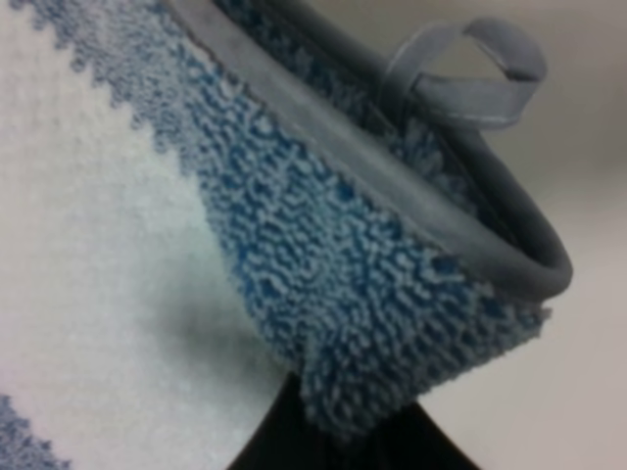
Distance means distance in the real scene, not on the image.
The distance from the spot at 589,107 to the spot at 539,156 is 27 millimetres.
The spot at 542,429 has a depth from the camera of 311 millimetres.
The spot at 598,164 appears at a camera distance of 255 millimetres.
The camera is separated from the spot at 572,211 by 262 millimetres.
